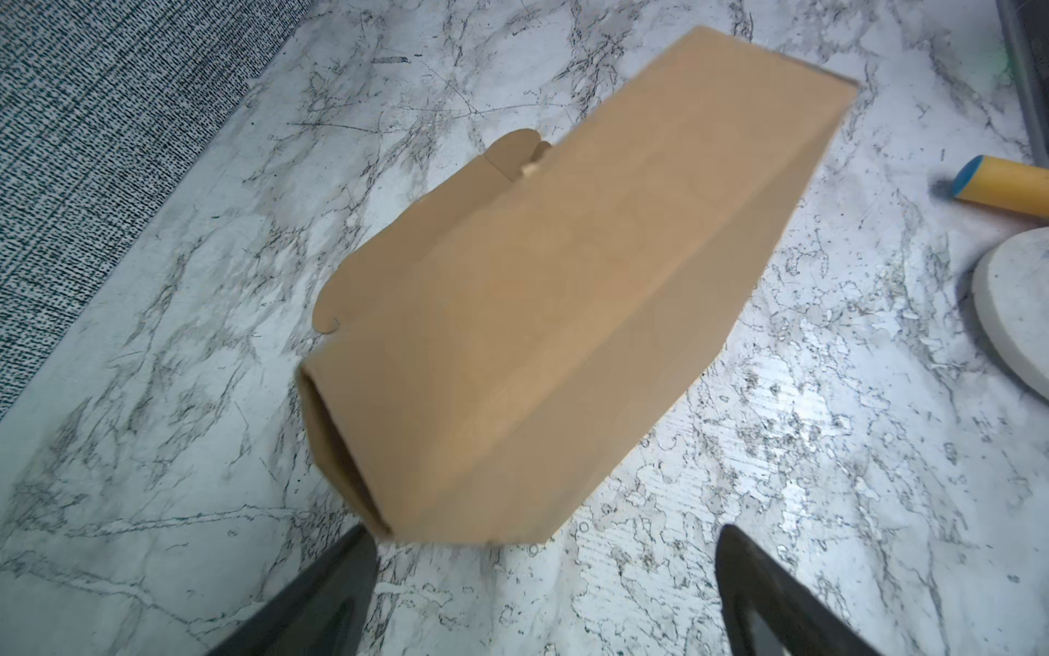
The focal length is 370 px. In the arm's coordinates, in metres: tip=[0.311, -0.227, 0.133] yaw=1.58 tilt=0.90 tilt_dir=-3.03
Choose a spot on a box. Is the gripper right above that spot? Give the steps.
Box: at (567, 317)
Going straight down, the gripper lands at: (564, 532)
Error right in the image ≈ 0.011 m
Error up in the image ≈ 0.042 m
Image right, in the arm's axes = (cos(yaw), sin(yaw)) = (cos(1.58), sin(1.58)) = (-0.009, 1.000)
Image up, in the arm's axes = (-sin(yaw), cos(yaw)) = (-1.000, -0.009)
Move = error right · image right + error up · image up = 0.011 · (-0.009, 1.000) + 0.042 · (-1.000, -0.009) = (-0.042, 0.011) m
Goal = tip + move = (0.311, -0.227) + (-0.042, 0.011) = (0.269, -0.216) m
Length of the move = √((-0.042)² + 0.011²) = 0.043 m
Lined up (within 0.02 m)? 0.043 ≥ 0.02, so no
